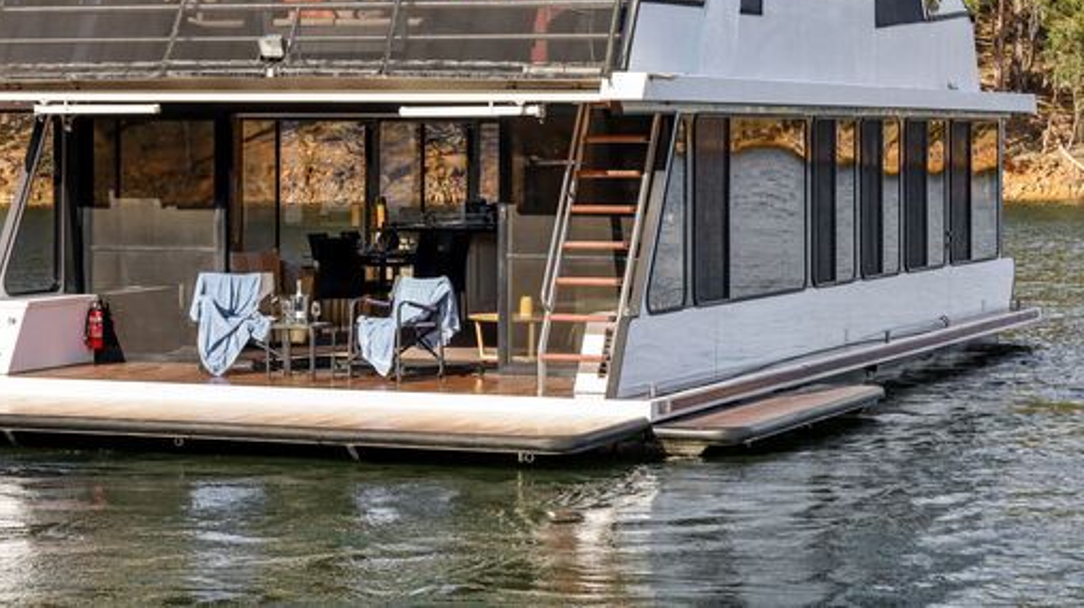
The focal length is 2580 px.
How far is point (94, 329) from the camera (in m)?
19.031
